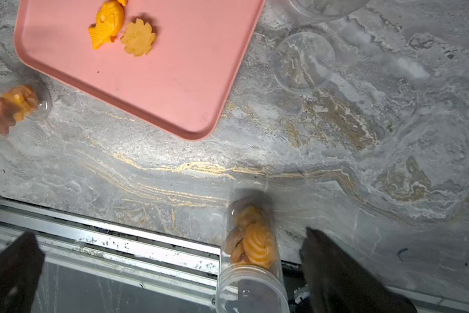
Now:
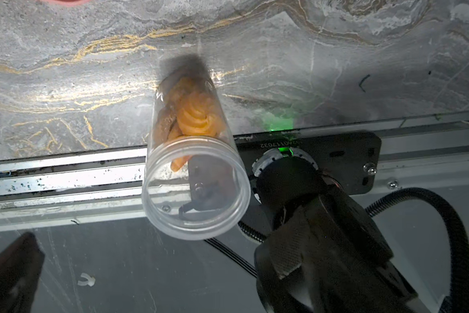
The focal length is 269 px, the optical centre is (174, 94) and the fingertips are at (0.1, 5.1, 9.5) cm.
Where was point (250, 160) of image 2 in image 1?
[292, 287]
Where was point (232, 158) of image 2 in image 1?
[280, 291]
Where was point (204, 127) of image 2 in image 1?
[261, 255]
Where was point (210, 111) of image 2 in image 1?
[268, 243]
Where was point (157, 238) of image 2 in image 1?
out of view
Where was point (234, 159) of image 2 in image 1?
[281, 292]
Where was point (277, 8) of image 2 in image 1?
[330, 176]
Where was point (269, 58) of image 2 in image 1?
[320, 210]
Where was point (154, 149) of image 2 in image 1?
[226, 264]
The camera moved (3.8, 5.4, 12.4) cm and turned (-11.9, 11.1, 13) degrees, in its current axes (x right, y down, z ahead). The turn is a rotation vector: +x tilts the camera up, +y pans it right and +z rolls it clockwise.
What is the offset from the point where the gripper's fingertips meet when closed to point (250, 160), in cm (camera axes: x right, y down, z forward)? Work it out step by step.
Match in image 1: (292, 287)
Lens distortion: small, but non-square pixels can throw off triangulation
Depth ~ 28.1 cm
Right of the camera ~ 7.9 cm
Down from the camera ~ 6.4 cm
Offset = (right, down, depth) - fingertips = (7.9, 6.4, 28.1) - (0.1, 5.1, 9.5) = (7.8, 1.3, 18.6) cm
If I closed now, would that point be between the fingertips? no
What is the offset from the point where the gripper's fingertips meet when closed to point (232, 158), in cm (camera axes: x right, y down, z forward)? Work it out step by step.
Match in image 1: (280, 291)
Lens distortion: small, but non-square pixels can throw off triangulation
Depth ~ 16.5 cm
Right of the camera ~ 3.6 cm
Down from the camera ~ 3.6 cm
Offset = (right, down, depth) - fingertips = (3.6, 3.6, 16.5) - (0.1, 5.1, 9.5) = (3.5, -1.5, 7.0) cm
If I closed now, would that point be between the fingertips? no
